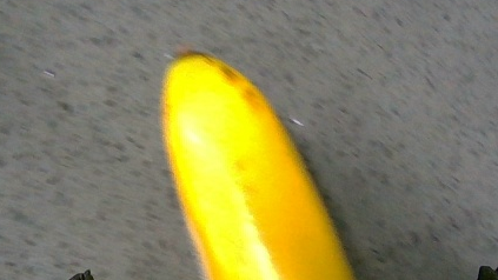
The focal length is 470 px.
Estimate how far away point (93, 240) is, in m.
0.150
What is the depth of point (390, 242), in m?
0.156
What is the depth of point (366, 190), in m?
0.161
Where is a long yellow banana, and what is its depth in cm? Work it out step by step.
Location: (259, 222)
Endpoints: (206, 273), (338, 240)
Size in pixels = √((338 - 206)² + (273 - 240)²) = 136 px
Physical size ≈ 3.5 cm
Depth = focal length · physical size / size in pixels = 470 · 3.5 / 136 = 12.1 cm
